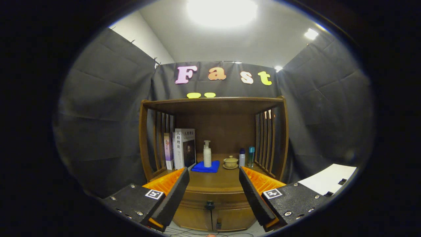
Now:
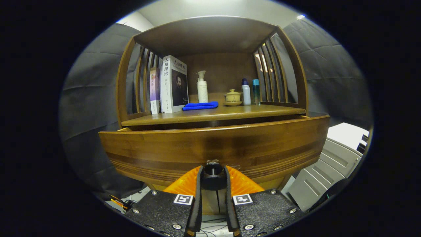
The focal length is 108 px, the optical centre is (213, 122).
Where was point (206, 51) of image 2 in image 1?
[213, 113]
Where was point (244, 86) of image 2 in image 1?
[241, 155]
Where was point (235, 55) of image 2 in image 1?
[238, 116]
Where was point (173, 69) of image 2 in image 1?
[184, 142]
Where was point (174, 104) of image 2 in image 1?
[185, 166]
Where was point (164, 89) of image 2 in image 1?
[178, 158]
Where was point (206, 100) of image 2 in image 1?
[210, 164]
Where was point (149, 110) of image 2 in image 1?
[165, 166]
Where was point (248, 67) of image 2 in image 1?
[248, 129]
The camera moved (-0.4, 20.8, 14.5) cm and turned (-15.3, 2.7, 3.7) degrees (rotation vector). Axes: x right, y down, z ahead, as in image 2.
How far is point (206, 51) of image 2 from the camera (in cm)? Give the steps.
In image 1: (213, 113)
Lens distortion: too large to triangulate
Depth: about 44.8 cm
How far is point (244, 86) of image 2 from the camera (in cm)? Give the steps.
In image 1: (241, 155)
Lens distortion: too large to triangulate
Depth: about 41.4 cm
